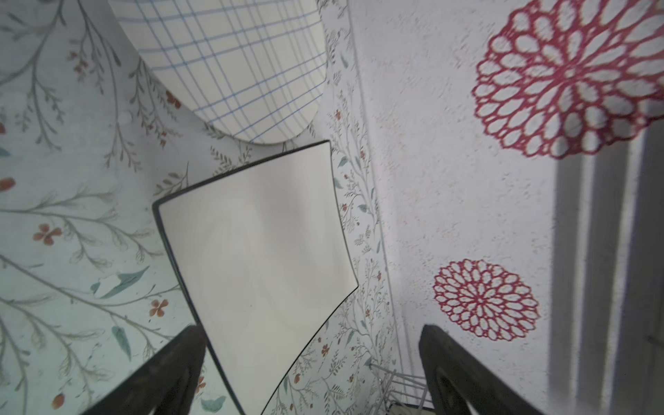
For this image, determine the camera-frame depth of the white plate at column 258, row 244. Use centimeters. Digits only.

24.6

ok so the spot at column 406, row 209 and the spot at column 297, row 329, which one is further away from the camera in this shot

spot at column 406, row 209

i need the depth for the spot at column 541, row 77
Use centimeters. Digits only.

32.1

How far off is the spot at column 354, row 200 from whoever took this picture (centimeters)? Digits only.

41.8

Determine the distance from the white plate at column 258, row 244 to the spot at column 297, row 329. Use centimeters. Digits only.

11.1

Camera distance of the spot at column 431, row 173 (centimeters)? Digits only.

44.8

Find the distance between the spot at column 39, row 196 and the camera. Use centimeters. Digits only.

14.6

